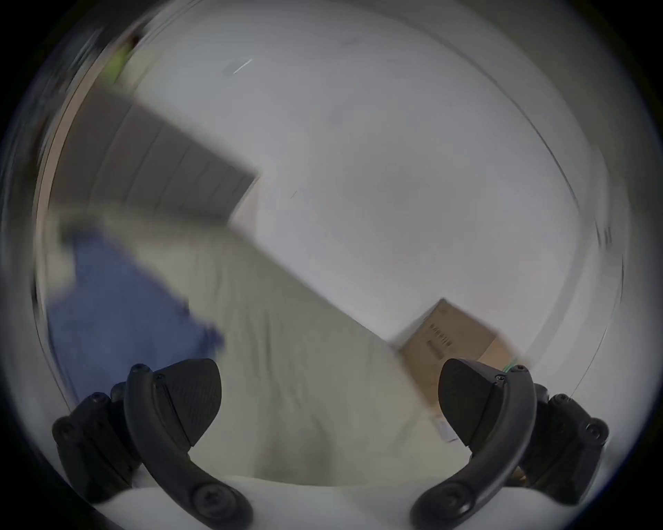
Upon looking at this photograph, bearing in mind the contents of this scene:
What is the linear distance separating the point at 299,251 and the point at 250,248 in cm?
31.1

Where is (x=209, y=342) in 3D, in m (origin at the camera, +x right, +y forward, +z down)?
(-0.266, 0.354, 0.166)

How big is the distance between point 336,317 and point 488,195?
4.630ft

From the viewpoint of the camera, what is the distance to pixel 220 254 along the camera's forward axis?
77.1cm

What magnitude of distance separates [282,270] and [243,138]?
101.3 centimetres

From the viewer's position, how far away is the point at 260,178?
3.875ft

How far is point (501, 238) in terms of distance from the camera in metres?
1.139

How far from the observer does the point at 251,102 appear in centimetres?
108.4

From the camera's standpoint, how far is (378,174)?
1149 millimetres

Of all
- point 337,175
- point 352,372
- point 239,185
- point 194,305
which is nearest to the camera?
point 194,305

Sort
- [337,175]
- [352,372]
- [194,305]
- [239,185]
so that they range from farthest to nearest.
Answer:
[337,175], [239,185], [352,372], [194,305]

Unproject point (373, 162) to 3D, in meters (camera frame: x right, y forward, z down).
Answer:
(0.266, 1.139, -0.668)

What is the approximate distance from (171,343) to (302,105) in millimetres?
1537

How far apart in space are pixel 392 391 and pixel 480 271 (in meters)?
1.097

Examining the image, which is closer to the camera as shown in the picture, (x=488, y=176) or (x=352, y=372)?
(x=352, y=372)

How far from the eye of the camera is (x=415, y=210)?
1170 millimetres

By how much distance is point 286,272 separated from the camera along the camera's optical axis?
117.9cm

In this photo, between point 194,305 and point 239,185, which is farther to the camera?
point 239,185

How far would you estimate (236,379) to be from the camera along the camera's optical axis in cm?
34.5

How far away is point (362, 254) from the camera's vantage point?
1.228 meters

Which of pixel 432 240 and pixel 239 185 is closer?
pixel 239 185

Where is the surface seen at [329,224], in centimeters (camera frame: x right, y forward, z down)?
(-1.5, 121.0, -26.0)

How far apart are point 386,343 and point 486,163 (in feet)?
5.144
